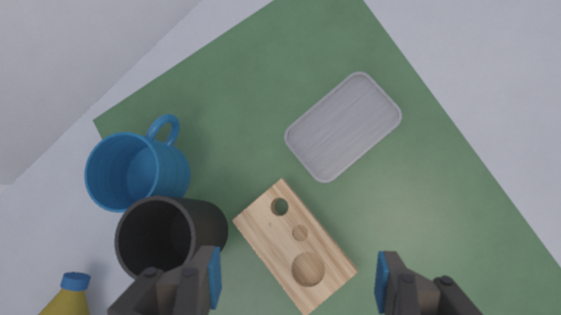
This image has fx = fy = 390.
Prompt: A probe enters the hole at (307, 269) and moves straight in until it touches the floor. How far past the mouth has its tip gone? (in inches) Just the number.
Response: 0.8

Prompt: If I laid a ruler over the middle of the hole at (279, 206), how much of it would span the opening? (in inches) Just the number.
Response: 0.9

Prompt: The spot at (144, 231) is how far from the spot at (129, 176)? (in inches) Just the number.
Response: 4.2

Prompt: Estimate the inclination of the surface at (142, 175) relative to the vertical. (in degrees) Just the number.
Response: 90

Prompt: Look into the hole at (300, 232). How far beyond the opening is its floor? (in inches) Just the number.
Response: 0.3

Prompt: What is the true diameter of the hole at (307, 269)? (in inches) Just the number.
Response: 1.5

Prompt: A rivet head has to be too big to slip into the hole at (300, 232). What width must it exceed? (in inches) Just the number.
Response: 0.7

